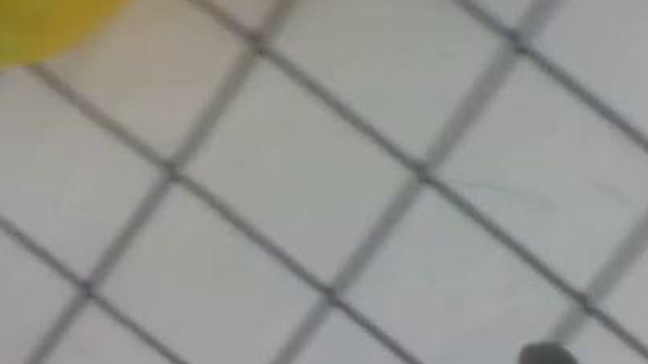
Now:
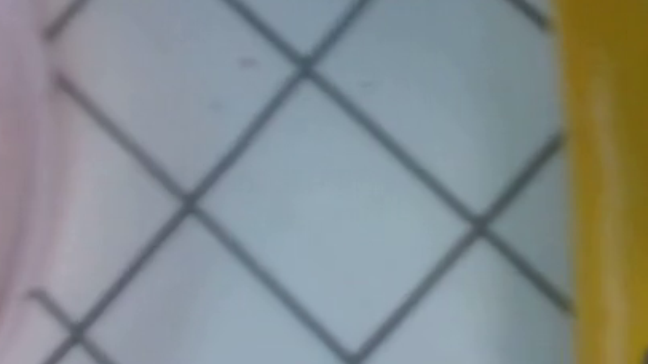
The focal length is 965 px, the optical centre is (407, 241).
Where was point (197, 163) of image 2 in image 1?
out of view
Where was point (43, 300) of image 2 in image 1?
out of view
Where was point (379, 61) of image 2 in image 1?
out of view
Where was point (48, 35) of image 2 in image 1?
out of view
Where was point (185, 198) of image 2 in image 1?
out of view
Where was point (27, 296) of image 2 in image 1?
out of view
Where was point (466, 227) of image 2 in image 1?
out of view
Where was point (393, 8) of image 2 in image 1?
out of view
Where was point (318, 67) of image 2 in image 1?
out of view
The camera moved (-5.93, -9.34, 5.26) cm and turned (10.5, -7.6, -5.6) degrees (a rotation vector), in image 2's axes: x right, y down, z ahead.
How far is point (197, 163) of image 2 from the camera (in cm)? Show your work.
Same point in image 1: out of view, so can't triangulate
Depth ≈ 22.4 cm
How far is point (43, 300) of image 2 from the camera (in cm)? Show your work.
Same point in image 1: out of view, so can't triangulate
Depth ≈ 23.2 cm
